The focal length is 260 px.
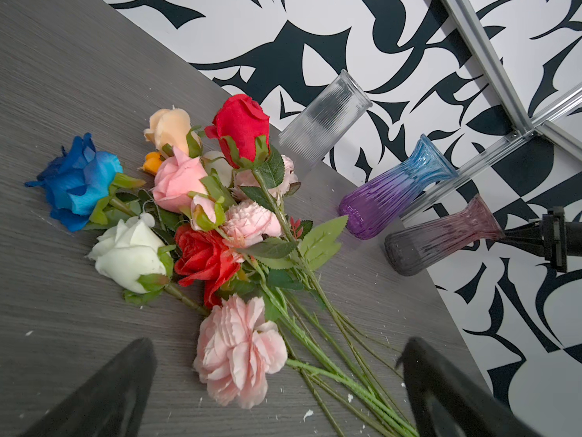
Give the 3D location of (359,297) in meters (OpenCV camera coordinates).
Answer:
(0.117, 0.126, 0.471)

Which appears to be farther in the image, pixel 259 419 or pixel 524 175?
pixel 524 175

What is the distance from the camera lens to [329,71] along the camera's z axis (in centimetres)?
60.3

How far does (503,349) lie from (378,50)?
745mm

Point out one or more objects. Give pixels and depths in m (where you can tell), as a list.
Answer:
- blue-to-purple vase [389,195]: 0.548 m
- flowers [213,237]: 0.227 m
- pink ruffled bloom [239,354]: 0.203 m
- clear glass vase [324,118]

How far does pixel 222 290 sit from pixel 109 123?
0.743 feet

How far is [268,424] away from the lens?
0.245 metres

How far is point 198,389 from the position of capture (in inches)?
8.64

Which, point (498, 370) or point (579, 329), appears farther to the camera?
point (498, 370)

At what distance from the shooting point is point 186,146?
10.55 inches

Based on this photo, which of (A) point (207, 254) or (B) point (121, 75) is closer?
(A) point (207, 254)

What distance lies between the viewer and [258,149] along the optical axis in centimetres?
23.0

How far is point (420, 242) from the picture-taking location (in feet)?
2.091

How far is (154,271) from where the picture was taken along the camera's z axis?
20.6 cm

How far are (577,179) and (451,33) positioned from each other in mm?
477

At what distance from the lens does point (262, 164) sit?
0.249 metres

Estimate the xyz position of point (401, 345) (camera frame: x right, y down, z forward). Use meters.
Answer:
(0.189, 0.204, 0.478)

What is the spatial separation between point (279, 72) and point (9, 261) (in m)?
0.559
